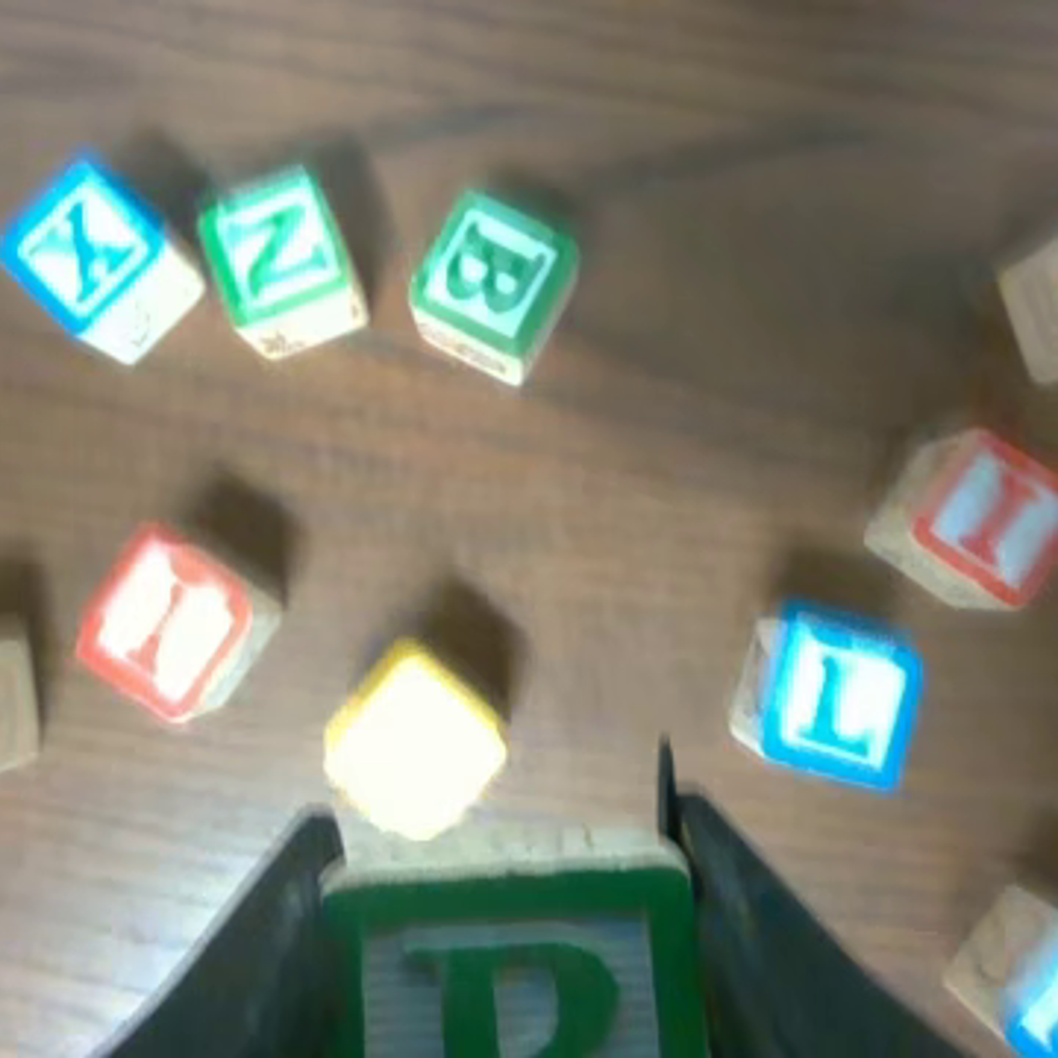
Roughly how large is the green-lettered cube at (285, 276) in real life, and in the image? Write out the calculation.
True span ≈ 3.9 cm
Edges: (250, 186), (312, 345)
Span in the image = sqrt((312 - 250)^2 + (345 - 186)^2) = 171 px
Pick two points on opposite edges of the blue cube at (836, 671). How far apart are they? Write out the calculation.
True span ≈ 3.4 cm
Edges: (809, 770), (851, 617)
Span in the image = sqrt((851 - 809)^2 + (770 - 617)^2) = 159 px
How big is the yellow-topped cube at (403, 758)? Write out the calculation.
True span ≈ 3.6 cm
Edges: (359, 810), (466, 685)
Span in the image = sqrt((466 - 359)^2 + (810 - 685)^2) = 165 px
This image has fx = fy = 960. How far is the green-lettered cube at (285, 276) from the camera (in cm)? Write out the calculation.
Depth = focal length * true span / span in the image = 960 * 3.9 / 171 = 21.9 cm
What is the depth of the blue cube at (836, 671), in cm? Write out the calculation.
Depth = focal length * true span / span in the image = 960 * 3.4 / 159 = 20.5 cm
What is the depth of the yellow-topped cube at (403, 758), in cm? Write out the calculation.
Depth = focal length * true span / span in the image = 960 * 3.6 / 165 = 20.9 cm
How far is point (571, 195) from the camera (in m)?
0.24
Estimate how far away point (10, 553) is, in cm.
24.5
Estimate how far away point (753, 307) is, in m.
0.24
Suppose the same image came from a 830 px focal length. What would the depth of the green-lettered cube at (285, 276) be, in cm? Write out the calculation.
Depth = focal length * true span / span in the image = 830 * 3.9 / 171 = 18.9 cm
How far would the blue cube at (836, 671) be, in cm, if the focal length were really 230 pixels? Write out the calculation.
Depth = focal length * true span / span in the image = 230 * 3.4 / 159 = 4.9 cm
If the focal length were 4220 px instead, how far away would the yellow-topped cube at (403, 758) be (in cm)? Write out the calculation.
Depth = focal length * true span / span in the image = 4220 * 3.6 / 165 = 92.1 cm
